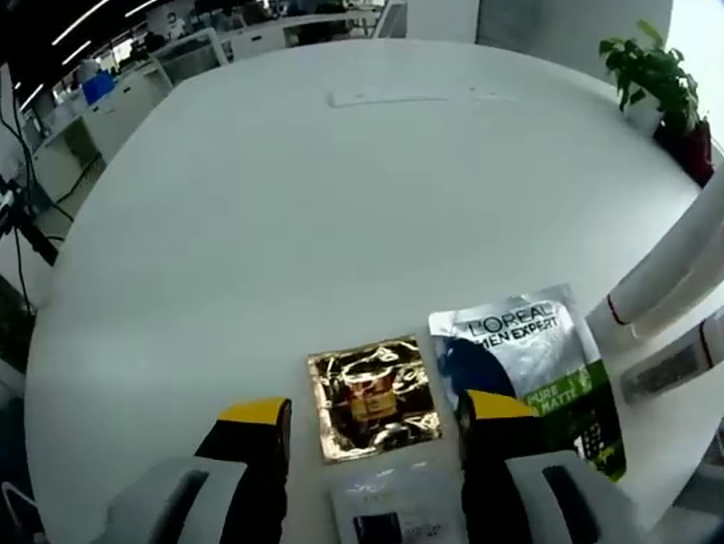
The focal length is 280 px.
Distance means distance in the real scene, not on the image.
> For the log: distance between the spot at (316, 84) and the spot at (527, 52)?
2955 millimetres.
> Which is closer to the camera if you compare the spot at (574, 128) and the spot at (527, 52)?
The spot at (574, 128).
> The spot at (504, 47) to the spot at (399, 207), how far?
3317 millimetres.
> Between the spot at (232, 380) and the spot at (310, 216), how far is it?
136 millimetres.
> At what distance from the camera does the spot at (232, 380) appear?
149 millimetres.
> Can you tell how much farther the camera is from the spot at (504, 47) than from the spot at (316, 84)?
1595 millimetres.
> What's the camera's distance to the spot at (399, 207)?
221 millimetres.
